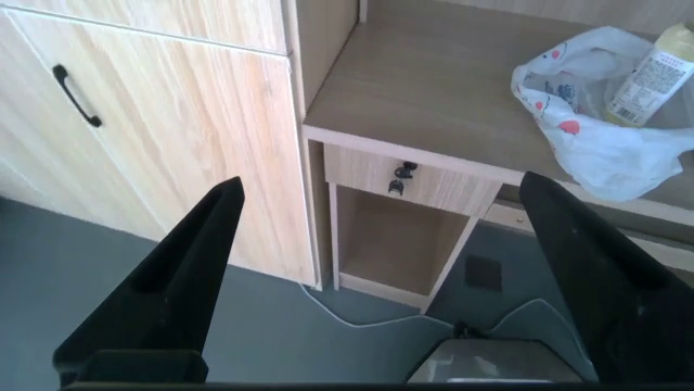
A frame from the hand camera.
1. What depth would a depth sensor at the camera report for the bag at (591,141) (centimetres)?
44.2 cm
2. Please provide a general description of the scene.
The photo looks down on light wood-grain furniture standing on a grey floor, with a cabinet on the left and a desk on the right. A white plastic bag and a bottle with a pale label are on the desk, and a pale cable runs along the floor below. Two black gripper fingers extend into the view from the lower part of the image.
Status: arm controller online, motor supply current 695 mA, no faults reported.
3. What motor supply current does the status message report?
The reported motor supply current is 695 mA.
4. If I'm looking through this camera, how far away is pixel (52,204) (centimetres)?
114.5 cm
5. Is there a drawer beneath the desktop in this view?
Yes, there is.
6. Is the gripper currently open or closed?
The gripper is open, with its two fingers spread well apart.
7. Pixel (570,33) closer than 40 cm to the lens?
no
